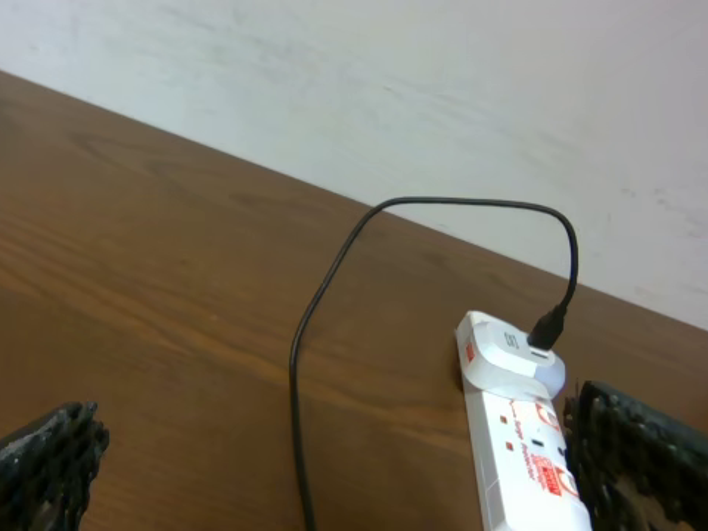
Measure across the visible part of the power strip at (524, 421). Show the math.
Actual size ≈ 6.3 cm
Opposite edges: (469, 430), (557, 416)
Size in the image = sqrt((557 - 469)^2 + (430 - 416)^2) = 89 px
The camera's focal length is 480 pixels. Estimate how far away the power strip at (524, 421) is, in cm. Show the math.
Depth = focal length * actual size / size in the image = 480 * 6.3 / 89 = 34.0 cm
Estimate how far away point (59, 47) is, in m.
0.594
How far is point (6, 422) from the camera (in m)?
0.241
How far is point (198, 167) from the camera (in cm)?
55.0
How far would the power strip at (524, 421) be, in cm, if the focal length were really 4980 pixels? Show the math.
Depth = focal length * actual size / size in the image = 4980 * 6.3 / 89 = 352.5 cm
